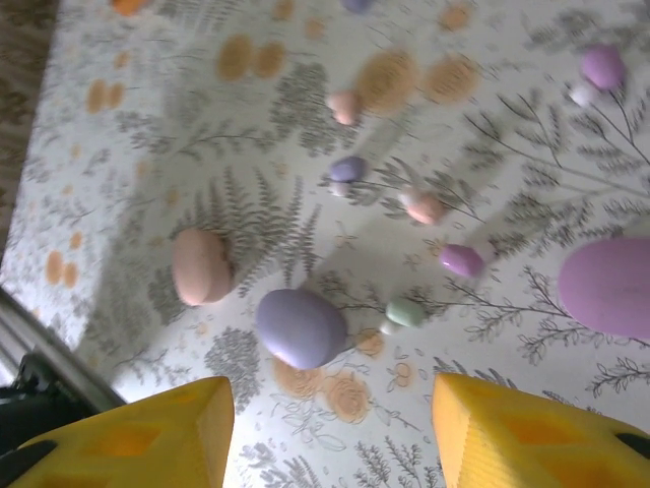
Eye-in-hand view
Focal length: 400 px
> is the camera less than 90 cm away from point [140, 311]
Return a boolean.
True
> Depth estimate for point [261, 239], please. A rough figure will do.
~29 cm.
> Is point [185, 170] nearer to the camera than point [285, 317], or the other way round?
Point [285, 317].
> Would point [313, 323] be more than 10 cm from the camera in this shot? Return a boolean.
True
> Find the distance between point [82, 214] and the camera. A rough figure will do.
~44 cm.
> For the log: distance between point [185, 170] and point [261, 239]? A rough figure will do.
~11 cm.
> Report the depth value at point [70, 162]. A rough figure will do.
~46 cm.
